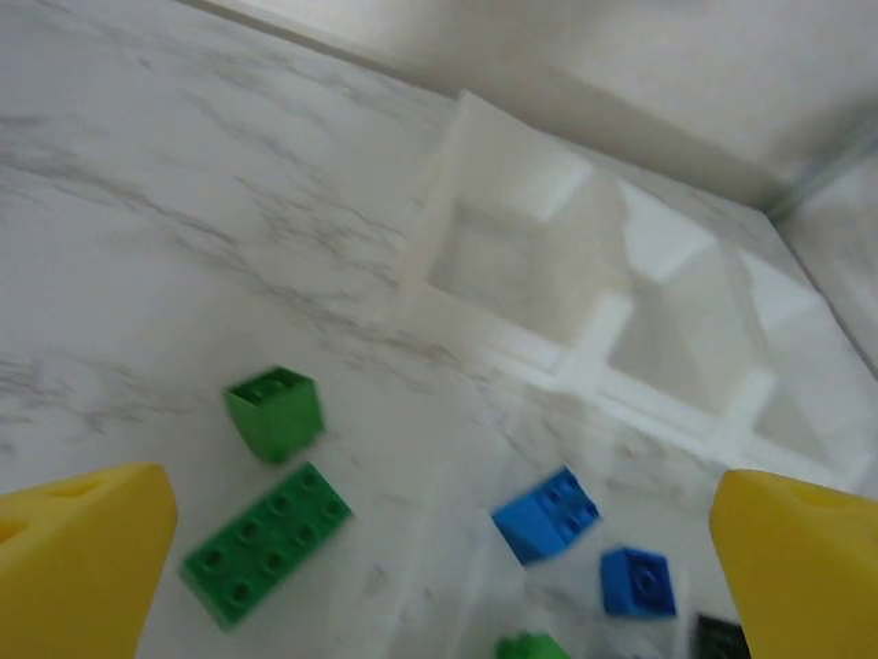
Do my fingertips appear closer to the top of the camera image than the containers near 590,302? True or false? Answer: False
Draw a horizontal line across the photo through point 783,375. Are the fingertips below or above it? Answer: Below
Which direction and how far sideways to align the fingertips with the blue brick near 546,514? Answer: 5.0 centimeters right
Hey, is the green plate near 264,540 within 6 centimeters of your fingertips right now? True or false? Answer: False
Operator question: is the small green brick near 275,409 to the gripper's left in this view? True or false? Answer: True
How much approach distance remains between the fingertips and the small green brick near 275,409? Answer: About 11.7 centimeters
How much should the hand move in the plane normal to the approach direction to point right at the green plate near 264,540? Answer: 7.1 centimeters left, 10.5 centimeters down
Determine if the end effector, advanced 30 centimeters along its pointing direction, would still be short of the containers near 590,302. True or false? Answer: False
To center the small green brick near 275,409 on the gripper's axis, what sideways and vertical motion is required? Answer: 7.4 centimeters left, 7.4 centimeters down
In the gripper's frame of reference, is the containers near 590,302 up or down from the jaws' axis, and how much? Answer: 7.1 centimeters down
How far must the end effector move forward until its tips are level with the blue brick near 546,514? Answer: About 11.3 centimeters
